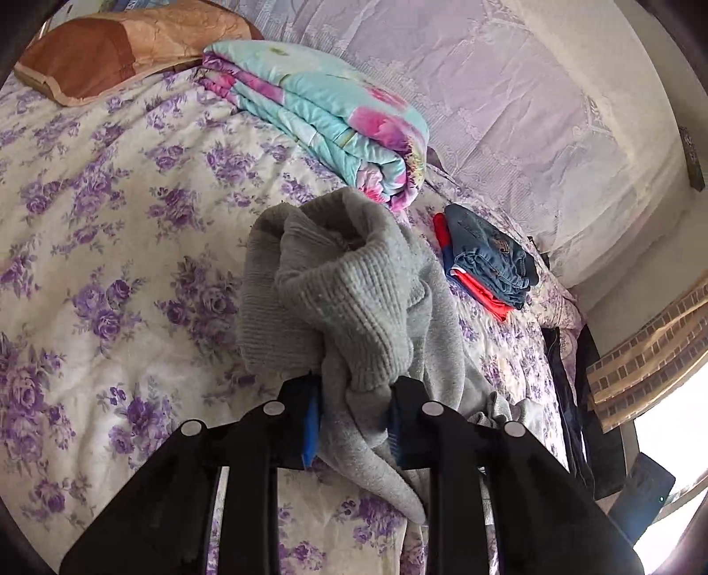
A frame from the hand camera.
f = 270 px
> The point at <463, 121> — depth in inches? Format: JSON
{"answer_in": 24.4}
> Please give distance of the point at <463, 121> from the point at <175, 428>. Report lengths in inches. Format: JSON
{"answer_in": 33.9}
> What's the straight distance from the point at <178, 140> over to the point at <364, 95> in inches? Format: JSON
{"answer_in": 12.9}
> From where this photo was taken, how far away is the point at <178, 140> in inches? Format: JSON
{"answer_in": 8.5}
